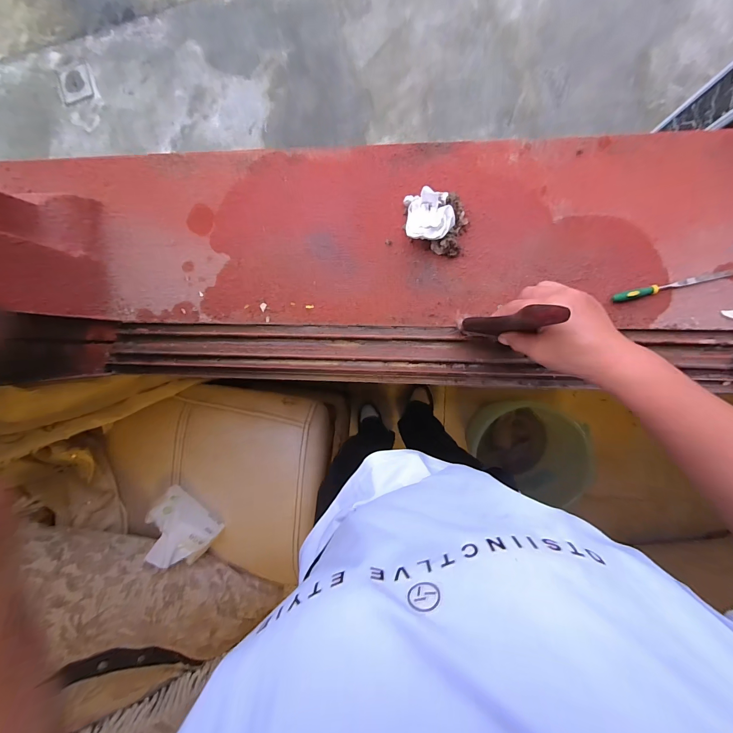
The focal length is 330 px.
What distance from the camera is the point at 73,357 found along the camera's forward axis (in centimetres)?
43.2

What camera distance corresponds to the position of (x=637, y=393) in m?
0.285

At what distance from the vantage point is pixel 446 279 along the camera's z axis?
1.512 ft

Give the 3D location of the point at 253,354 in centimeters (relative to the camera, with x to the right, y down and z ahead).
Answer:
(-16.3, -1.8, 48.1)

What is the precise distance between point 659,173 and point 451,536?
51.6cm

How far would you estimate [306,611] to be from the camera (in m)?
0.193

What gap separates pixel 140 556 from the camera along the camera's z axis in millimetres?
718

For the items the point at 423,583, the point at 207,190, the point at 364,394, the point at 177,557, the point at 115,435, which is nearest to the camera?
the point at 423,583

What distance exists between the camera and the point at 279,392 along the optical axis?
82.1 cm

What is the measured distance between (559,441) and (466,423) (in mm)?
299

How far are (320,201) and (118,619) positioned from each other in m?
0.899

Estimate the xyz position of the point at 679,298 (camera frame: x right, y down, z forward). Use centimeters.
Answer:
(40.9, -8.9, 43.3)

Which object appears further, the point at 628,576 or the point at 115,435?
the point at 115,435

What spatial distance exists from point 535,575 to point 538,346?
0.696ft

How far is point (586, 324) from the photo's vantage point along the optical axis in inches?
11.66

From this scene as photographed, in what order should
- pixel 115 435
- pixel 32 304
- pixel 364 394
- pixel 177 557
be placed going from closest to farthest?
pixel 32 304 → pixel 177 557 → pixel 115 435 → pixel 364 394

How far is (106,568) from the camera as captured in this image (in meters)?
0.666

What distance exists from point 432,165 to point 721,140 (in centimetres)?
34.9

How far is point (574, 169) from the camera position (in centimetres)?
43.7

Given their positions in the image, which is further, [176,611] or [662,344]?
[176,611]

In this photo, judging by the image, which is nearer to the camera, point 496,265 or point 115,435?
point 496,265

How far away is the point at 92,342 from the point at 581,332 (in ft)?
1.952

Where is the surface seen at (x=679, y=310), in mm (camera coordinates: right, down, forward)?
(409, -73, 431)
